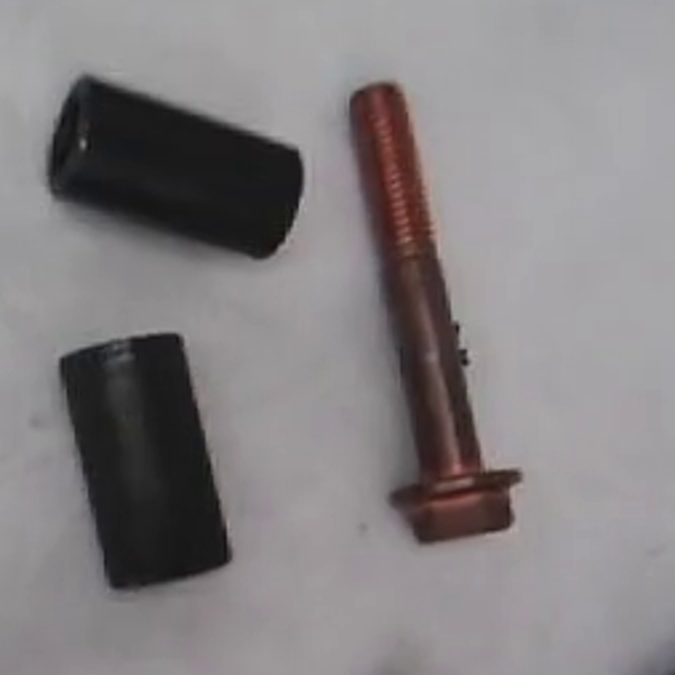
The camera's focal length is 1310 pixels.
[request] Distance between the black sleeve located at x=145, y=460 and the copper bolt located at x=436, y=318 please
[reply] Approx. 52mm.
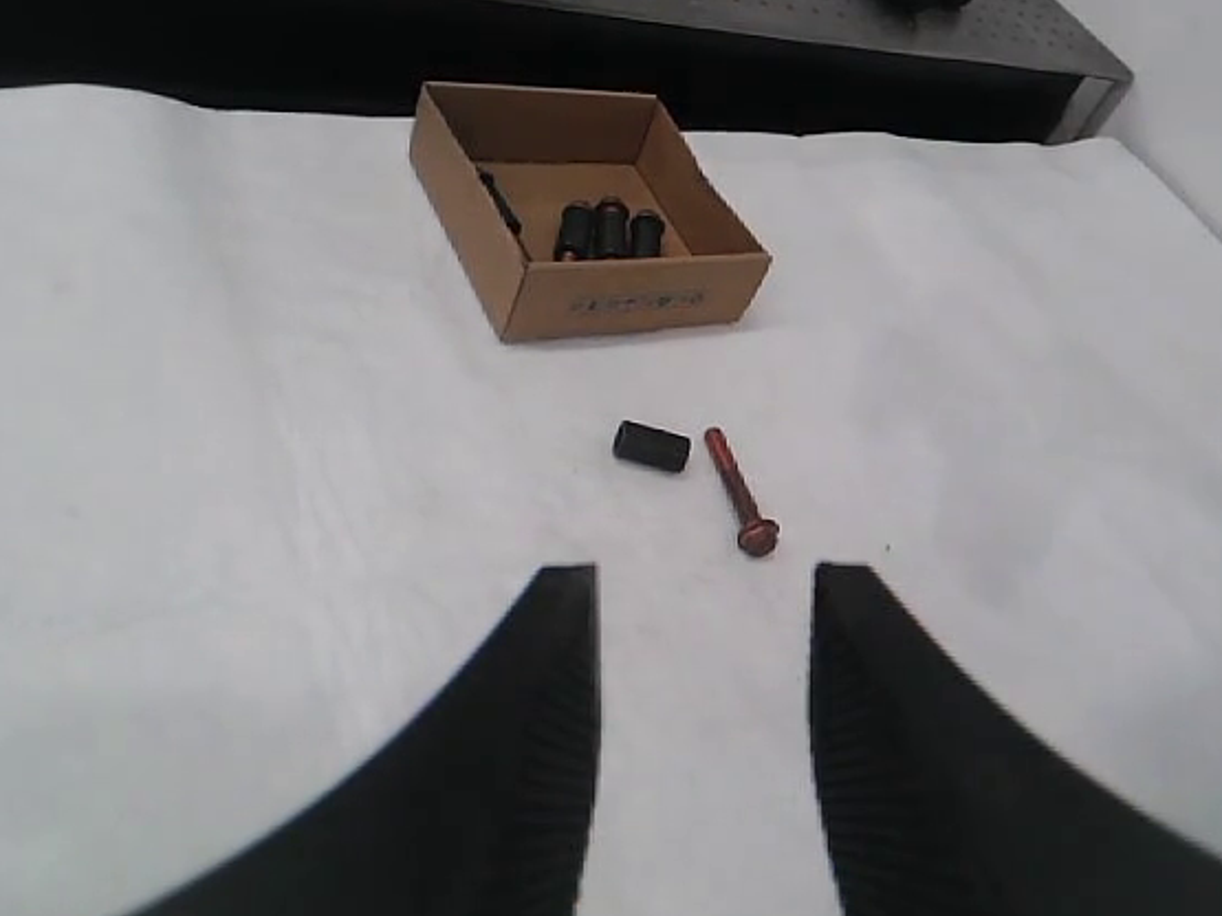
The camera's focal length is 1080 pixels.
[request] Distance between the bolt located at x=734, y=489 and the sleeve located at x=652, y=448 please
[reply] Approx. 43mm.
